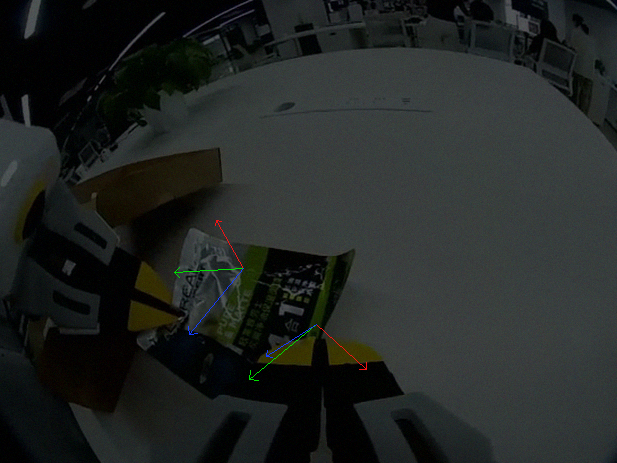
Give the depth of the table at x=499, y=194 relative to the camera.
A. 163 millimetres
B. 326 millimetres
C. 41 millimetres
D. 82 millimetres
A

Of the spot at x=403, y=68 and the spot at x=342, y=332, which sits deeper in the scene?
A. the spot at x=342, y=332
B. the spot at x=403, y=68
B

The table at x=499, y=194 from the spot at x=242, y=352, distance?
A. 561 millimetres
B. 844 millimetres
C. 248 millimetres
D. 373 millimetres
C

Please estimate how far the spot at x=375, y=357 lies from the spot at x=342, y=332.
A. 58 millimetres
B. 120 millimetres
A

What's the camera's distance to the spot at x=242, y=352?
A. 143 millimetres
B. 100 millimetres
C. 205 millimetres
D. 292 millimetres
A

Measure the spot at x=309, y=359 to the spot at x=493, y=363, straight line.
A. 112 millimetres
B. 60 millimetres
A

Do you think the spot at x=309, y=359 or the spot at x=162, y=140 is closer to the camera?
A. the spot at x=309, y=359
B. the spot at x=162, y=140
A

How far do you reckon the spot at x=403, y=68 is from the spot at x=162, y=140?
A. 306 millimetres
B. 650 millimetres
B

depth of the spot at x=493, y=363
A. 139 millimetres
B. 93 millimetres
B

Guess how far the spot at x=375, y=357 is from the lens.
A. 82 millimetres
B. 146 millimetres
A

